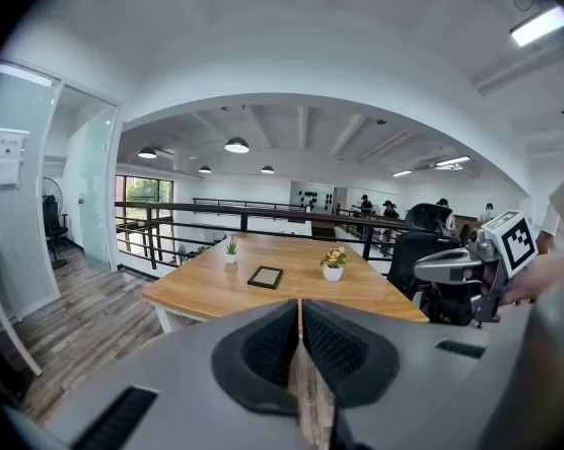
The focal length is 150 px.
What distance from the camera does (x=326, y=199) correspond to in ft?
20.069

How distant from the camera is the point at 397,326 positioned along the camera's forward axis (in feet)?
0.172

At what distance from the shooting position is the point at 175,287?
48.0 centimetres

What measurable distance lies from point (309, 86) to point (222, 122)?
3.775 meters

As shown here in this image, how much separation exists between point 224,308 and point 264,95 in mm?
1794

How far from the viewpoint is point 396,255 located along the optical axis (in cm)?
69.8

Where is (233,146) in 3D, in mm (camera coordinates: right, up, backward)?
(-1013, 1617, -2924)

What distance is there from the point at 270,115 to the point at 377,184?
16.052 ft

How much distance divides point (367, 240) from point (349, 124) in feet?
12.364

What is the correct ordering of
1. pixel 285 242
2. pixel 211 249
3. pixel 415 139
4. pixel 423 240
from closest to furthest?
1. pixel 423 240
2. pixel 211 249
3. pixel 285 242
4. pixel 415 139

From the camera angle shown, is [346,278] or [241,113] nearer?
[346,278]

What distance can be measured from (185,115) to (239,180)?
10.925 ft

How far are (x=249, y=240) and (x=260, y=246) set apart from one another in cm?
16.4

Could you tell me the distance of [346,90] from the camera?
45.39 inches

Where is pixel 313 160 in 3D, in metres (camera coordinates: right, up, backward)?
(1.249, 2.595, -5.771)

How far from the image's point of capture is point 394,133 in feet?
10.506

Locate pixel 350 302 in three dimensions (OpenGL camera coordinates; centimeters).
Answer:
(24.0, -27.9, -47.8)

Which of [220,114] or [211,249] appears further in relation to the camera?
[220,114]

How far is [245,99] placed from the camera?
1365 mm

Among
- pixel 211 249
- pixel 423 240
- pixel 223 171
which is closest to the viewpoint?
pixel 423 240

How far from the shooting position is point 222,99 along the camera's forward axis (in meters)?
1.352

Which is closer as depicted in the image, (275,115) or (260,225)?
(275,115)

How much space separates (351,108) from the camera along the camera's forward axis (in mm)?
1288
